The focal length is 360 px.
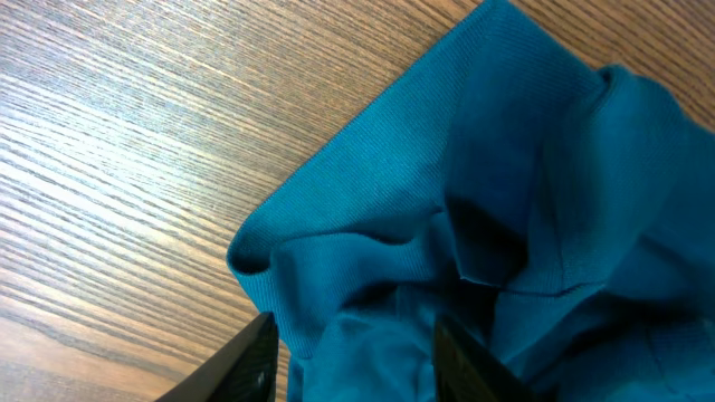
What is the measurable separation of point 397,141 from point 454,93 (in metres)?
0.03

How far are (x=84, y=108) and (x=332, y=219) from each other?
0.362 ft

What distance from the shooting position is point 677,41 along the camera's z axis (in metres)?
0.14

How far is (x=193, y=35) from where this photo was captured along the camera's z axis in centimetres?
13.5

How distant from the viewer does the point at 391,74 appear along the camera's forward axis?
145mm

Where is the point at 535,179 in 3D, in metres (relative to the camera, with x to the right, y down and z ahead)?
(0.072, -0.009, 0.146)

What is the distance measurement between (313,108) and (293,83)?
13 millimetres

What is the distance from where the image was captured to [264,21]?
0.13 meters

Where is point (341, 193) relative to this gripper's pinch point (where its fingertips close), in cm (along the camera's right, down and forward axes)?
(-0.6, -3.7, 5.8)

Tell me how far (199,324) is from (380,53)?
0.17 meters

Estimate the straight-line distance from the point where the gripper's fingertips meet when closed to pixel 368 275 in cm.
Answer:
5.5

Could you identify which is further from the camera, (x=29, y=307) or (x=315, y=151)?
(x=29, y=307)

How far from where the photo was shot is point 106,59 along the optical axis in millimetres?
137

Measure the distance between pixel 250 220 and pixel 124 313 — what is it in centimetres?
9.8

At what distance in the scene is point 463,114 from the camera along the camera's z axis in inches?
5.45

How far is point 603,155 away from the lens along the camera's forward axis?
5.01 inches

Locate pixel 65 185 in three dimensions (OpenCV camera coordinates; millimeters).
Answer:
(-131, -7, 161)

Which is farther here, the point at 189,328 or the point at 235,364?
the point at 189,328

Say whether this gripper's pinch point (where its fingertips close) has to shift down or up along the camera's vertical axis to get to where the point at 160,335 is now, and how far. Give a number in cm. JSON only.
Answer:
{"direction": "down", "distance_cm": 4.3}

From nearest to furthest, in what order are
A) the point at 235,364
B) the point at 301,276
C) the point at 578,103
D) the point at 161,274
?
the point at 235,364, the point at 578,103, the point at 301,276, the point at 161,274

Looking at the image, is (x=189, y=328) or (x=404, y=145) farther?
(x=189, y=328)

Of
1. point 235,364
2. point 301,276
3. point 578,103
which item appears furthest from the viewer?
point 301,276

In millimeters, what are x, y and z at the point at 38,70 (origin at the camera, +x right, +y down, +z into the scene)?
(-123, -50, 138)

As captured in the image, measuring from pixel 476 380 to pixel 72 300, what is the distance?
21.7 centimetres

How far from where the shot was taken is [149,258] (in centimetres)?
18.1

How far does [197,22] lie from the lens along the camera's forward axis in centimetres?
13.3

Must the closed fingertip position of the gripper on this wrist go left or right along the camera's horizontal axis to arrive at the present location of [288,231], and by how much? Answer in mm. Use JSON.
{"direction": "left", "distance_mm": 30}
